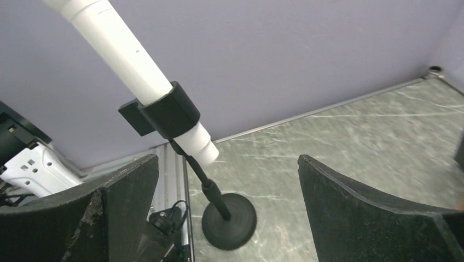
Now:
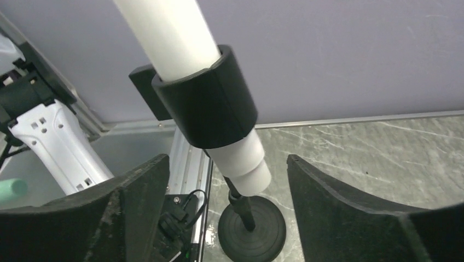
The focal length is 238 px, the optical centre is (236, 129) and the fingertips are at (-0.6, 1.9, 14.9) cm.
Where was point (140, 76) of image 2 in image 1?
[126, 109]
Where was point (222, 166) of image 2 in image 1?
[186, 147]
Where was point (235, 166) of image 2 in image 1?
[193, 145]
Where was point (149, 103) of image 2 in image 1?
[133, 126]
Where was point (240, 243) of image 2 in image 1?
[221, 232]
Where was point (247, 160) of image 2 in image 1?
[199, 141]
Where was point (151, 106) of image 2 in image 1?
[136, 127]
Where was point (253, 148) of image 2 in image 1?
[201, 133]
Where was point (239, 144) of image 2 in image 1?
[193, 132]
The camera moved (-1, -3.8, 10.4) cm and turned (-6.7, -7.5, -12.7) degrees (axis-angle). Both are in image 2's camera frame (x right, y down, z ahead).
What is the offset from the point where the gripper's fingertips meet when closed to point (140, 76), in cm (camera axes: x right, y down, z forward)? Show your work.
In image 1: (126, 109)
Lens distortion: small
Without the rotation = (126, 109) rotated by (6.7, 7.5, 12.7) degrees = (169, 63)
Shift in x = 169 - 140 = 29 px
Pixels from centre = 169 - 236 = -67 px
Depth = (focal length * move right - pixels from centre * move ahead) / shift = (238 * (-1) - (-67) * 10.4) / 29 = (-238 - (-696.8)) / 29 = 458.8 / 29 = 15.8 cm
Right of the camera = (x - centre x) * depth / focal length = (140 - 236) * 15.8 / 238 = -6.4 cm
Down from the camera = (y - centre y) * depth / focal length = (76 - 129) * 15.8 / 238 = -3.5 cm
Offset = (right, down, depth) - fingertips = (-6.4, -3.5, 15.8) - (-0.6, 1.9, 14.9) = (-5.8, -5.4, 0.9) cm
Between the fingers? no
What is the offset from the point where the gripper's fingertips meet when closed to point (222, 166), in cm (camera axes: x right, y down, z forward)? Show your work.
In image 1: (186, 147)
Lens distortion: small
Without the rotation = (186, 147) rotated by (6.7, 7.5, 12.7) degrees = (218, 111)
Shift in y = 111 - 166 = -55 px
Pixels from centre = 111 - 129 = -18 px
Depth = (focal length * move down - pixels from centre * move ahead) / shift = (238 * (-3.8) - (-18) * 10.4) / (-55) = (-904.4 - (-187.2)) / (-55) = -717.2 / (-55) = 13.0 cm
Right of the camera = (x - centre x) * depth / focal length = (222 - 236) * 13.0 / 238 = -0.8 cm
Down from the camera = (y - centre y) * depth / focal length = (166 - 129) * 13.0 / 238 = 2.0 cm
Offset = (right, down, depth) - fingertips = (-0.8, 2.0, 13.0) - (-0.6, 1.9, 14.9) = (-0.2, 0.1, -1.9) cm
Between the fingers? maybe
